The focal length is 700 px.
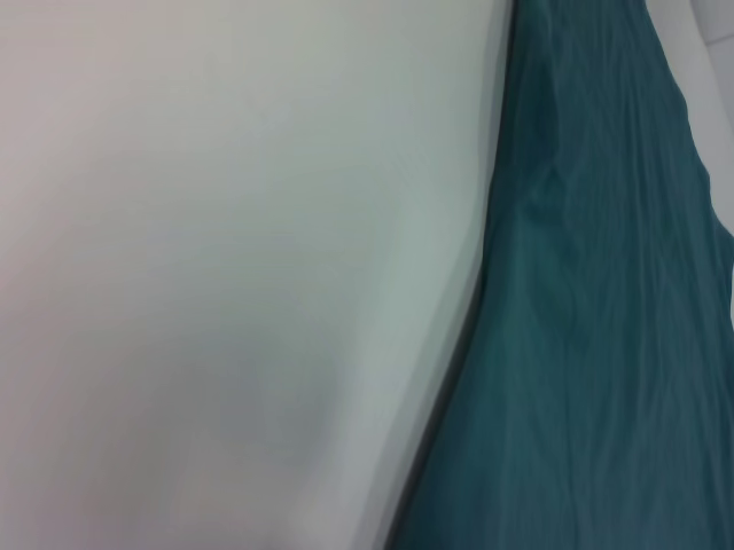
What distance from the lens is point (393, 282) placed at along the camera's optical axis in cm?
23.4

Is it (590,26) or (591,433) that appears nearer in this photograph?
(591,433)

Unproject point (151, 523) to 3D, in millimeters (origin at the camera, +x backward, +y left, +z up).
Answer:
(-142, 42, -49)

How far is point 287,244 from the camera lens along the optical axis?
19.2 cm

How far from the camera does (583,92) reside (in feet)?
1.48

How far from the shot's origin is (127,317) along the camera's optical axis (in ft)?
0.48

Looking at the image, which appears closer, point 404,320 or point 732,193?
point 404,320

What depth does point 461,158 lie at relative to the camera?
29.3 centimetres

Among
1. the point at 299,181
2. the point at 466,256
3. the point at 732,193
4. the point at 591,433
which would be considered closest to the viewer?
the point at 299,181

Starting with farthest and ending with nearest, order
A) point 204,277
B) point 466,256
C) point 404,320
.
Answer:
point 466,256 > point 404,320 > point 204,277

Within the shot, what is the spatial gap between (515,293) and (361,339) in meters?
0.10

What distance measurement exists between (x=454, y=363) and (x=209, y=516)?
0.13 meters

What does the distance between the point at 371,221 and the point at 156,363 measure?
9.9cm

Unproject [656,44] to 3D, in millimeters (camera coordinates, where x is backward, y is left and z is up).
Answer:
(-664, -280, 223)

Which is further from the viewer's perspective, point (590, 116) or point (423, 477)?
point (590, 116)

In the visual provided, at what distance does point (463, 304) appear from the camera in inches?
10.73

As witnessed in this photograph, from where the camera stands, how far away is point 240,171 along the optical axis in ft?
0.60

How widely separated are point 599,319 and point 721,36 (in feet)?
2.47

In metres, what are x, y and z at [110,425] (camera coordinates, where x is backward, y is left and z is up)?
(-0.138, 0.049, -0.029)

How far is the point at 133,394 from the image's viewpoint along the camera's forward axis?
0.14 meters

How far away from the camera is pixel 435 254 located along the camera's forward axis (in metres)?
0.26

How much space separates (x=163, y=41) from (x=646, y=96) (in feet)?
1.75

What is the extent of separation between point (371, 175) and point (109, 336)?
0.381ft
